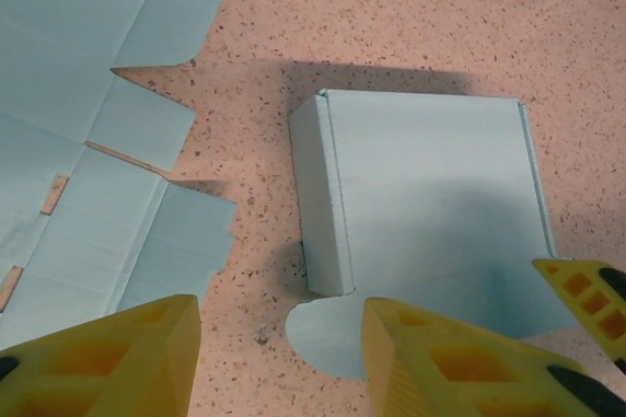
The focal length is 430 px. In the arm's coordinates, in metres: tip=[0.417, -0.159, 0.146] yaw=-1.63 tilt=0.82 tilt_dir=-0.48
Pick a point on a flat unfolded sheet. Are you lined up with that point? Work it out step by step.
Flat unfolded sheet: pixel (24, 64)
Where the gripper would land if lowered vertically: (176, 293)
Offset right in the image ≈ -0.081 m
Offset up in the image ≈ 0.109 m
Image right, in the arm's axes = (cos(yaw), sin(yaw)) = (cos(-1.63), sin(-1.63)) = (-0.059, -0.998)
Image up, in the arm's axes = (-sin(yaw), cos(yaw)) = (0.998, -0.059)
Move = offset right × image right + offset up × image up = -0.081 × (-0.059, -0.998) + 0.109 × (0.998, -0.059) = (0.114, 0.074) m
Goal = tip + move = (0.417, -0.159) + (0.114, 0.074) = (0.531, -0.085) m
Distance to move = √(0.114² + 0.074²) = 0.136 m
Lined up (within 0.02 m)? 0.136 ≥ 0.02, so no
